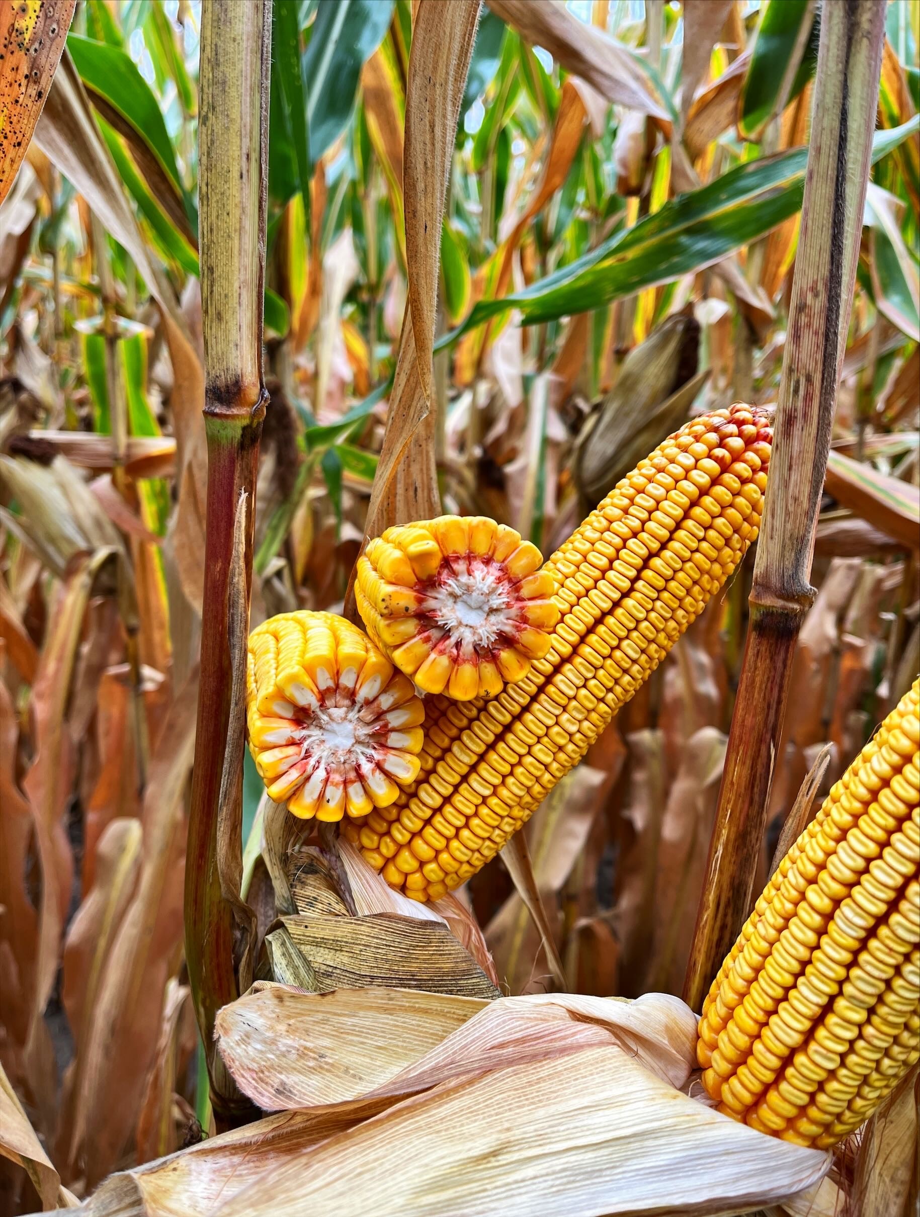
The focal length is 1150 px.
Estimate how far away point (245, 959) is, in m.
0.396
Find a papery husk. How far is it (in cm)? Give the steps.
Position in the image: (330, 1041)
Opposite edges: (223, 1055), (486, 1004)
Span in pixels = √((486 − 223)² + (1055 − 1004)²) = 268 px
Real span ≈ 8.0 cm
Distance = focal length × real span / span in pixels = 1150 × 8.0 / 268 = 34.3 cm
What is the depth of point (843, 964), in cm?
32.7
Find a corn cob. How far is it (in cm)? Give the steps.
Position in the image: (585, 654)
Opposite edges: (396, 884), (764, 413)
Span in pixels = √((764 − 396)² + (884 − 413)²) = 598 px
Real span ≈ 20.1 cm
Distance = focal length × real span / span in pixels = 1150 × 20.1 / 598 = 38.7 cm
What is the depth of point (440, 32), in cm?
37.4
